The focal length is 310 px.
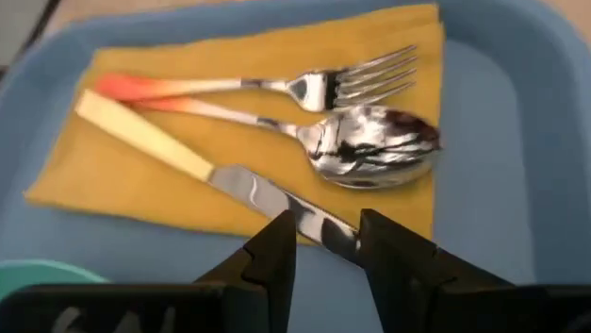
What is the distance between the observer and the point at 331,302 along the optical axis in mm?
136

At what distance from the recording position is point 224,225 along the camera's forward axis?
5.95 inches

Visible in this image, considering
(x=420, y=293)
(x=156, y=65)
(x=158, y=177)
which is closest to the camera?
(x=420, y=293)

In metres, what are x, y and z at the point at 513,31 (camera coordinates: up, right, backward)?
(0.062, 0.100, -0.139)

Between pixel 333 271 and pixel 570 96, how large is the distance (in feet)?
0.396

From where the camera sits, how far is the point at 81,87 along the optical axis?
0.207 m

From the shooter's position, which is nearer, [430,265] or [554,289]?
[554,289]

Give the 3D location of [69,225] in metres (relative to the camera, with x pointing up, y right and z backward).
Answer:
(-0.037, -0.140, -0.187)

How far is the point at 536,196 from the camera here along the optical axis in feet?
0.418

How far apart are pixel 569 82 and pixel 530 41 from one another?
26mm

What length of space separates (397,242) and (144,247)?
5.70 inches

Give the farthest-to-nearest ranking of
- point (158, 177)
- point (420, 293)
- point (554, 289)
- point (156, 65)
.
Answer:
point (156, 65), point (158, 177), point (420, 293), point (554, 289)

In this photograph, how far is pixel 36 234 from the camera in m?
0.191

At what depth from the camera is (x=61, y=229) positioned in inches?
7.38

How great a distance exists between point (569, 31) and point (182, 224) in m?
0.193

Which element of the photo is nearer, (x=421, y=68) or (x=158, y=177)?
(x=421, y=68)

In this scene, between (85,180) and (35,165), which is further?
(35,165)

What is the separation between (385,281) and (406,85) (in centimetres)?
9.9

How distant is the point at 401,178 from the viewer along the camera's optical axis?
12.9 centimetres

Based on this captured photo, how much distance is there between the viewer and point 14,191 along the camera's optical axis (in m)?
0.209

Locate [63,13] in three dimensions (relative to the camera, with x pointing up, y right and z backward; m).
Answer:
(0.135, -0.205, -0.269)

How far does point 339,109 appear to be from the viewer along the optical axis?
0.151m

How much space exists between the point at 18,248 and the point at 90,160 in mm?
77
